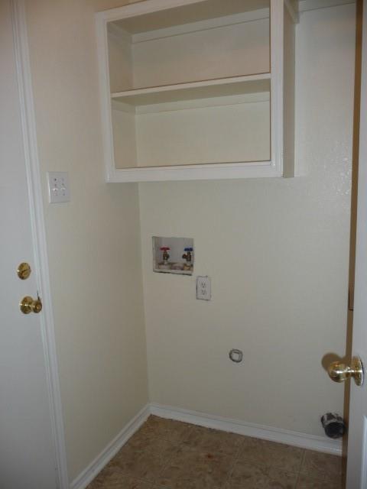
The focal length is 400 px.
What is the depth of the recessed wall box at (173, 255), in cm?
213.3
